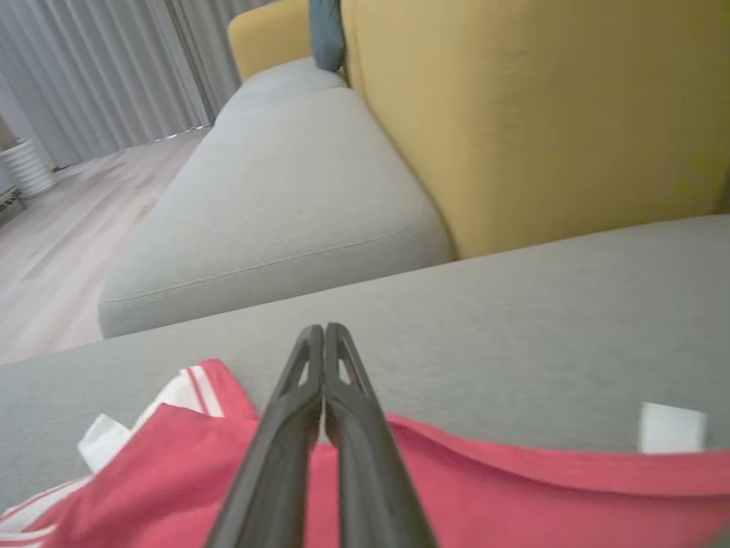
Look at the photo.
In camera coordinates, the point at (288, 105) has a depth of 1257 millimeters.
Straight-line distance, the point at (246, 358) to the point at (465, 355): 174 millimeters.
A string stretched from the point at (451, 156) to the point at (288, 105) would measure 903 millimeters.
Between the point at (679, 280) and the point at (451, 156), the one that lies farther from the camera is the point at (451, 156).
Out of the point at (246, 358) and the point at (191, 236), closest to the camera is the point at (246, 358).
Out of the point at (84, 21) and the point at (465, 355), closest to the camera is the point at (465, 355).
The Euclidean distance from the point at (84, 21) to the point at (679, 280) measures 4020 millimeters.
